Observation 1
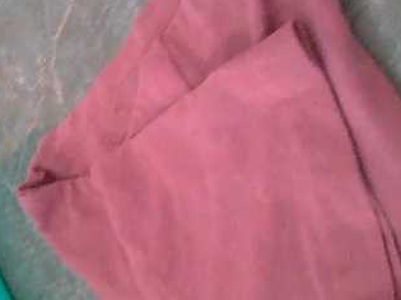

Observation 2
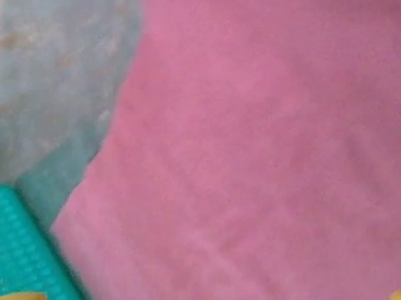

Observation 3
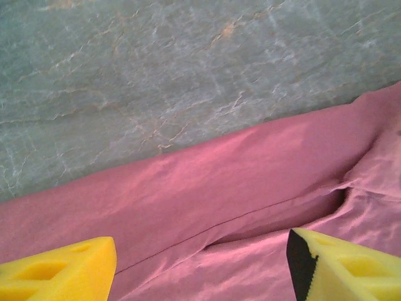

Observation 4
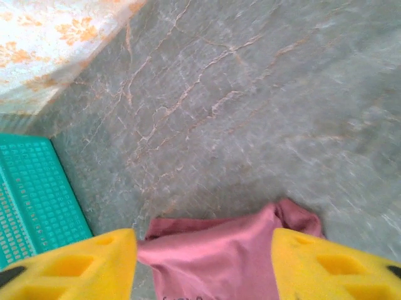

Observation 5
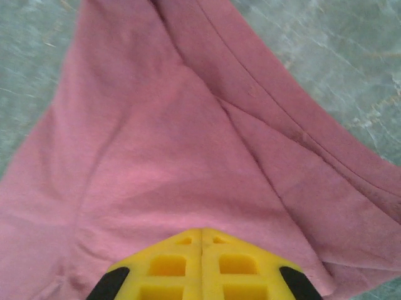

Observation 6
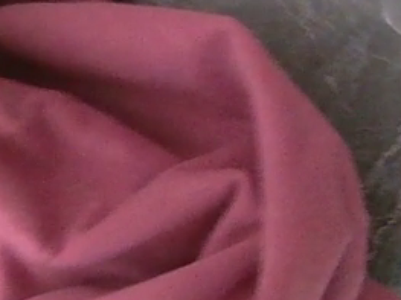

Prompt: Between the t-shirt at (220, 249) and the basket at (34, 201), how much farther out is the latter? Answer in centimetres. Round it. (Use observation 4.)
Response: 15

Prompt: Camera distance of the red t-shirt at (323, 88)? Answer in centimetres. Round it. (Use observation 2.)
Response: 19

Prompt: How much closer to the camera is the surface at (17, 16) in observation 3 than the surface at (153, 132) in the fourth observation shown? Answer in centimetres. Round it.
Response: 11

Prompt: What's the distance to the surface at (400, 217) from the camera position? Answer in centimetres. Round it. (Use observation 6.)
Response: 13

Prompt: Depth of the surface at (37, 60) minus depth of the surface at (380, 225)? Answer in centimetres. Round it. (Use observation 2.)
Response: 22

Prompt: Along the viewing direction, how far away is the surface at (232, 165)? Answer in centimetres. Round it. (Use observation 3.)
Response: 25

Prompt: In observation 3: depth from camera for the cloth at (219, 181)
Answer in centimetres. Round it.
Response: 25

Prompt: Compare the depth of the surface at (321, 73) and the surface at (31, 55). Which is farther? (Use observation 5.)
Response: surface at (31, 55)

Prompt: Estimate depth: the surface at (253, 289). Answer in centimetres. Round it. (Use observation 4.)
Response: 25

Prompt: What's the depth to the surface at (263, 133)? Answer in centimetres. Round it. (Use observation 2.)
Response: 23

